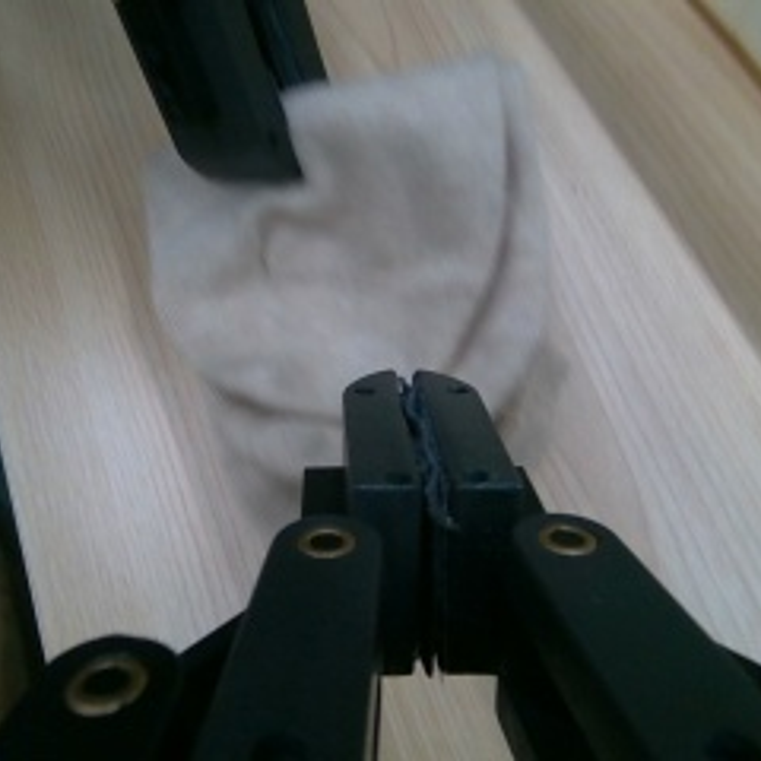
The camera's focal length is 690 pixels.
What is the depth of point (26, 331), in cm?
17.1
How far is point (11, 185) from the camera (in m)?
0.187
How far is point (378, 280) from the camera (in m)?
0.160
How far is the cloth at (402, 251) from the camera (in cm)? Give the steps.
Physical size ≈ 9.5 cm
Opposite edges: (174, 339), (541, 198)
Size in pixels = √((541 − 174)² + (339 − 198)²) = 393 px
Depth = focal length × physical size / size in pixels = 690 × 9.5 / 393 = 16.7 cm
